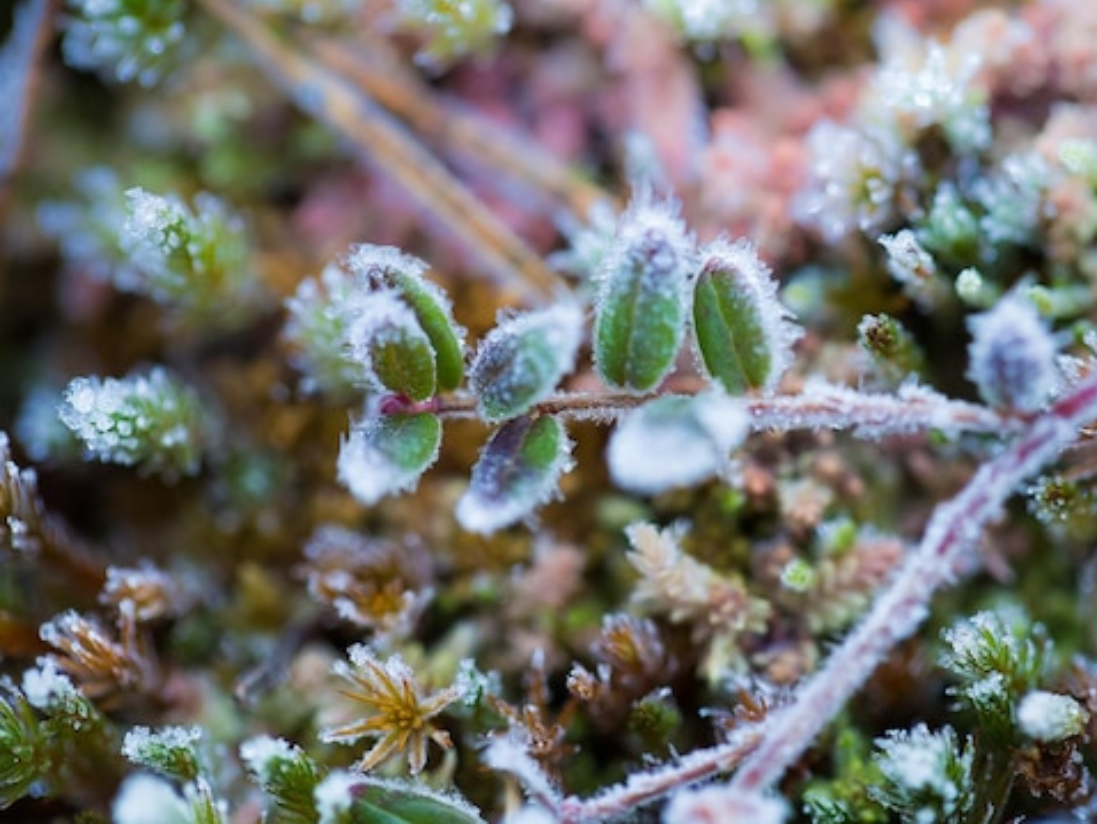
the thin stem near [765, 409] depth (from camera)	6.6 cm
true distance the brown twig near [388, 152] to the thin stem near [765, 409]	2.6 cm
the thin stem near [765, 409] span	2.0 cm
